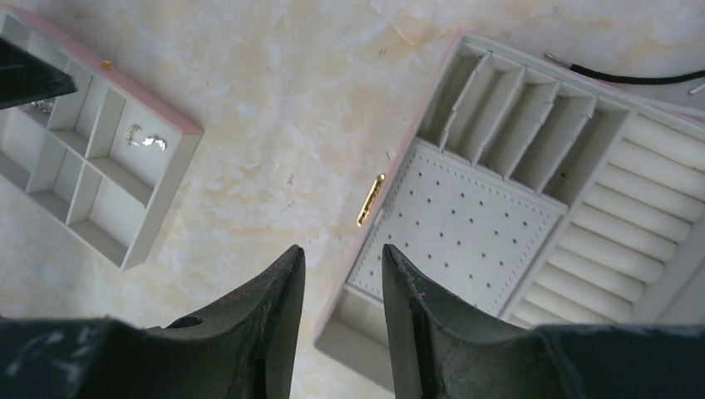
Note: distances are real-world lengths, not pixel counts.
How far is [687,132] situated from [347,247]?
0.786 feet

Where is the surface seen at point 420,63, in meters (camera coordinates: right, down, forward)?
(0.053, -0.108, 0.281)

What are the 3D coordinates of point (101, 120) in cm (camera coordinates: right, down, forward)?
(-24.1, -7.9, 34.2)

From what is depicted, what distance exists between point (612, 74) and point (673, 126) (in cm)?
8.3

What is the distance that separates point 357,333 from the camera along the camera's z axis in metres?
0.292

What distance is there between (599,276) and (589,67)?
0.148m

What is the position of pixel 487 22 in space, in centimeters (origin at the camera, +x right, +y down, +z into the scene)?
(10.0, -13.3, 26.4)

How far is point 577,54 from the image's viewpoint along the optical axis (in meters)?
0.253

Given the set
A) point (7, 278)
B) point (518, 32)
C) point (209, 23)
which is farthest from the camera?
point (7, 278)

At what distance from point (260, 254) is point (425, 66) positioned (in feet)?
0.739

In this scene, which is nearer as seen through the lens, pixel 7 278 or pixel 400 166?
pixel 400 166

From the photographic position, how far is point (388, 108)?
29.3 cm

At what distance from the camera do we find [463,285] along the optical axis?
0.748ft

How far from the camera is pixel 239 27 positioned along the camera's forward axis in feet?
1.025

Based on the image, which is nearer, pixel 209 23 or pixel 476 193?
pixel 476 193

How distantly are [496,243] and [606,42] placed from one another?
0.543 feet

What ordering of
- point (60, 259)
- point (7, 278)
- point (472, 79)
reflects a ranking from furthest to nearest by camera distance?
point (7, 278), point (60, 259), point (472, 79)

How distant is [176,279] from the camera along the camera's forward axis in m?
0.380

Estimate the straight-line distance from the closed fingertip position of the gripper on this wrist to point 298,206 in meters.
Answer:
0.186

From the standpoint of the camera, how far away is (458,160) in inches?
8.38

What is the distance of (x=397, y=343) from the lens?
3.97 inches

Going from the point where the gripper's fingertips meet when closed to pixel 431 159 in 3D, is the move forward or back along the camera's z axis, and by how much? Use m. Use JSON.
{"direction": "forward", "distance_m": 0.068}

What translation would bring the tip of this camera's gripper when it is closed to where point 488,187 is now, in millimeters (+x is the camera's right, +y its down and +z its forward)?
(84, -29, 64)

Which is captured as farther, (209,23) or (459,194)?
(209,23)

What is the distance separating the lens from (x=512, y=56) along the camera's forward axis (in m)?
0.192

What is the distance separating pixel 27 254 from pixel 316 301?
1.226ft

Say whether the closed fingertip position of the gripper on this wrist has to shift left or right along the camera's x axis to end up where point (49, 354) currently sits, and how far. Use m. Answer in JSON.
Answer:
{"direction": "left", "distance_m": 0.022}
